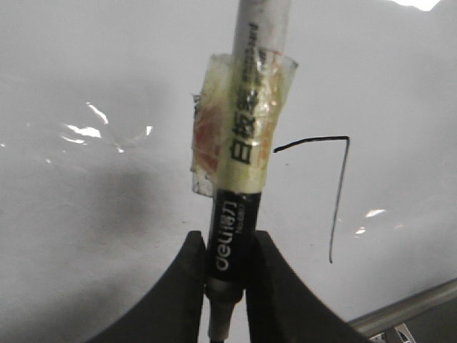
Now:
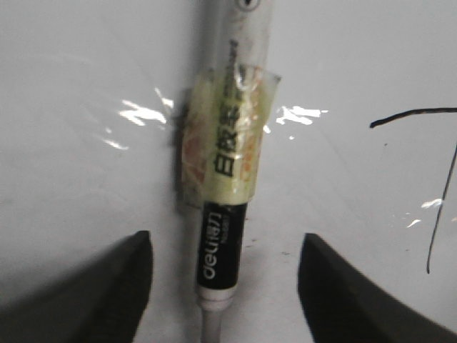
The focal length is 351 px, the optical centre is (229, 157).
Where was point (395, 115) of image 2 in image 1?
[292, 143]
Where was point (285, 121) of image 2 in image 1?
hidden
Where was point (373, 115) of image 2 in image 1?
[275, 143]
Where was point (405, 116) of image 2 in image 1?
[300, 144]
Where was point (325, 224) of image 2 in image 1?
hidden
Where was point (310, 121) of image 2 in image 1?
hidden
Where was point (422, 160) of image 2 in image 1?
[316, 175]
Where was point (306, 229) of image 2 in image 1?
hidden
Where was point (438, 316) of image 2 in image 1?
[343, 299]
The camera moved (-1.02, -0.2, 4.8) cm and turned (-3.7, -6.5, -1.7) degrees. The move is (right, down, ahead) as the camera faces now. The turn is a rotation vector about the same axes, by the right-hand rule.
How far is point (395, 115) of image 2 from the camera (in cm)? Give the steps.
Same point in image 1: (292, 143)
Lens distortion: small
With the camera's turn undone = (292, 143) rotated by (3.7, 6.5, 1.7) degrees = (335, 122)
Shift in x = 335 - 395 = -60 px
Pixels from centre = 335 - 229 = 106 px
Depth = (focal length * move right - pixels from centre * move ahead) / shift = (351 * (-1.02) - 106 * 4.8) / (-60) = (-358.02 - 508.8) / (-60) = -866.82 / (-60) = 14.4 cm
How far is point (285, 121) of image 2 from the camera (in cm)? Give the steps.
Same point in image 1: hidden, so can't triangulate
Depth by eye: about 13.0 cm
